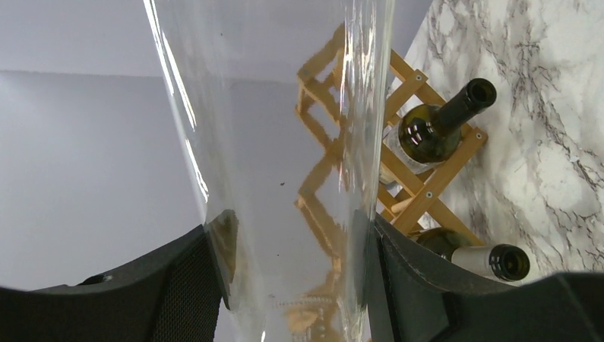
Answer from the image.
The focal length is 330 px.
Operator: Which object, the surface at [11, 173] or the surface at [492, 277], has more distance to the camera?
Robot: the surface at [11, 173]
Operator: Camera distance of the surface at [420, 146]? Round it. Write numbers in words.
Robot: fifteen inches
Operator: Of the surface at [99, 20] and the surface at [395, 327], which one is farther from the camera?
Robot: the surface at [99, 20]
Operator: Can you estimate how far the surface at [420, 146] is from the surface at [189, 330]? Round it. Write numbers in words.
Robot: fourteen inches
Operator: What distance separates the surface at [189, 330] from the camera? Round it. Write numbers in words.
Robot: three inches
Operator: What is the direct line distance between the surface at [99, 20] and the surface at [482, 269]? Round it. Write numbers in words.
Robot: thirty inches
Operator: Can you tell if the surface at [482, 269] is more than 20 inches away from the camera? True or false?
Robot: false
